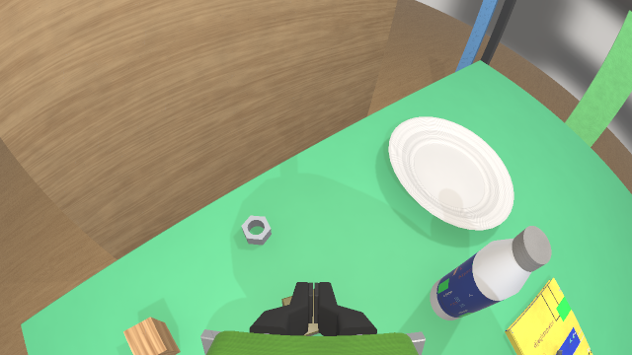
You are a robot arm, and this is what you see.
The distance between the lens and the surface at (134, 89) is 0.43m.
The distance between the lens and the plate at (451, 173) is 0.34m.
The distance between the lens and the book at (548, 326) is 0.20m.
